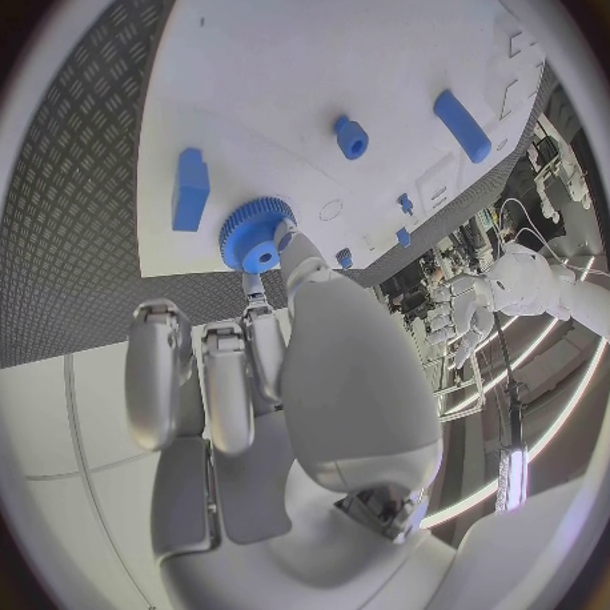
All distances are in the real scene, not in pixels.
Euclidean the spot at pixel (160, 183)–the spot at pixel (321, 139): 3 inches
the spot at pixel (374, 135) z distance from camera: 3 inches
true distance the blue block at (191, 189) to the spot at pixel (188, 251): 3 inches
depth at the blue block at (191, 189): 2 inches
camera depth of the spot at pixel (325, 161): 4 inches
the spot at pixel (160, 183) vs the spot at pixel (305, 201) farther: the spot at pixel (305, 201)
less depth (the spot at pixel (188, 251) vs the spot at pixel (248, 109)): the spot at pixel (248, 109)
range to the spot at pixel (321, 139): 3 inches
